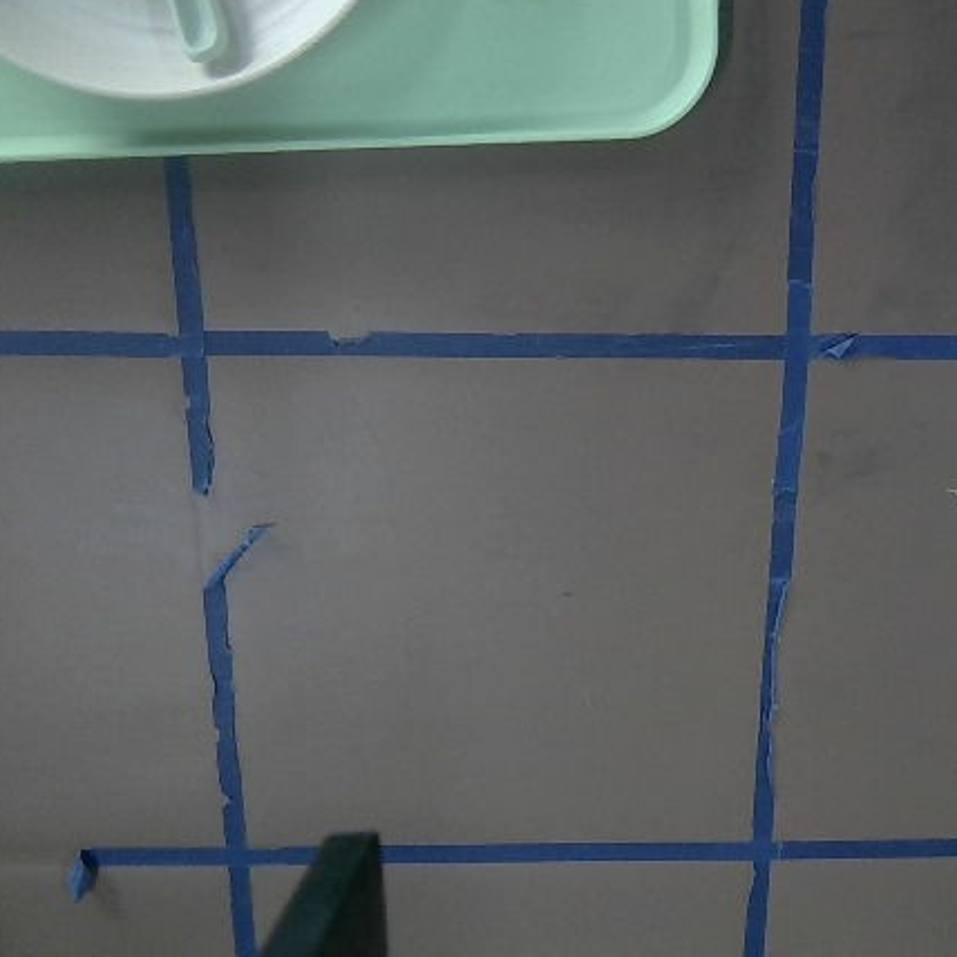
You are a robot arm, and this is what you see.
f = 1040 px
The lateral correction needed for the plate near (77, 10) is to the left.
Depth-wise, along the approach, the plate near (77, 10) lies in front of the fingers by 9.4 inches.
